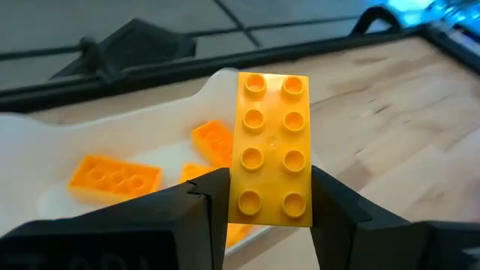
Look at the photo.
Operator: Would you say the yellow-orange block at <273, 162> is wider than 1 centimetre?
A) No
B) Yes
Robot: B
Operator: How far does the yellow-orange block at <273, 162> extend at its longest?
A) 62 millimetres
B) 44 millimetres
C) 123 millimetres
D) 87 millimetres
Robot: A
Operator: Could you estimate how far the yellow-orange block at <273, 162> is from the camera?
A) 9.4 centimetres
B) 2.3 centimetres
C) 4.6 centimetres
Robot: A
